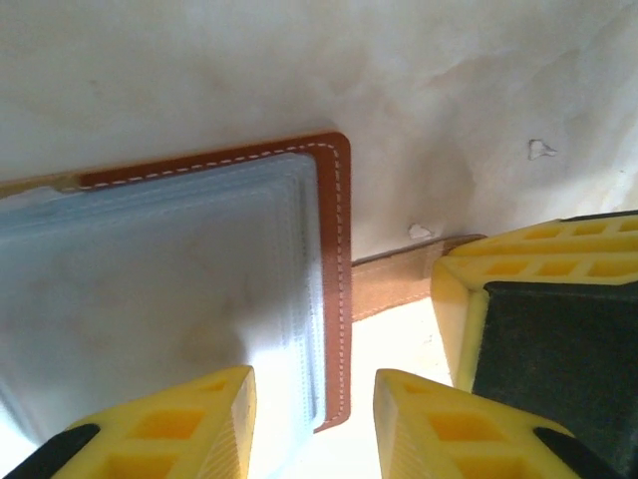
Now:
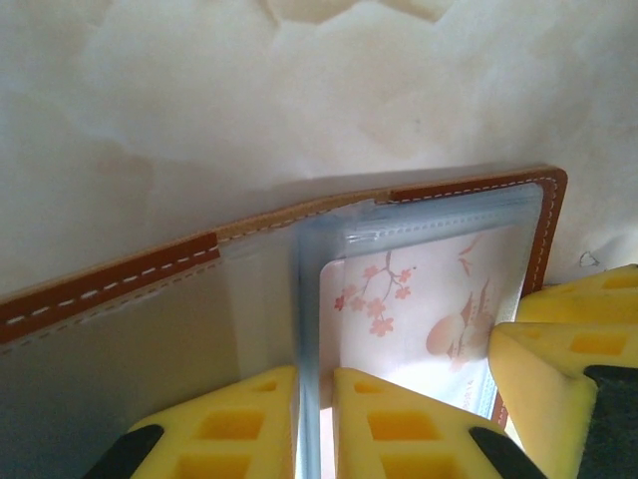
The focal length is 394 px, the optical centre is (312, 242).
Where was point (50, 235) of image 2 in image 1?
out of view
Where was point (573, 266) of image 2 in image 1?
[401, 239]
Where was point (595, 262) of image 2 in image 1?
[430, 233]
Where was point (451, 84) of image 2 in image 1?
[130, 31]
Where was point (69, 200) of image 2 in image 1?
out of view
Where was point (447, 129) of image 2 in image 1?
[146, 90]
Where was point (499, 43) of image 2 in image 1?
out of view
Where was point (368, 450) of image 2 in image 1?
on the gripper
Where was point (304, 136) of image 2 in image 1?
out of view
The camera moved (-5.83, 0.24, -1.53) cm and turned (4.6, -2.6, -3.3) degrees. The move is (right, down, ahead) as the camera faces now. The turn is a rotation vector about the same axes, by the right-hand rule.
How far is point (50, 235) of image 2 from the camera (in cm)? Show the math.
Same point in image 1: out of view, so can't triangulate
Depth by eye ≈ 6.9 cm
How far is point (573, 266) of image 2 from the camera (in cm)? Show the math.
Same point in image 1: (401, 239)
Lens distortion: small
With the camera's turn undone = (401, 239) rotated by (-4.6, 2.6, 3.3) degrees = (419, 277)
Shift in x = 419 - 573 = -154 px
Pixels from centre = 419 - 312 = 107 px
Depth = (focal length · move right - pixels from centre · move ahead) / shift = (394 · (-5.83) - 107 · (-1.53)) / (-154) = (-2297.02 - (-163.71)) / (-154) = -2133.31 / (-154) = 13.9 cm
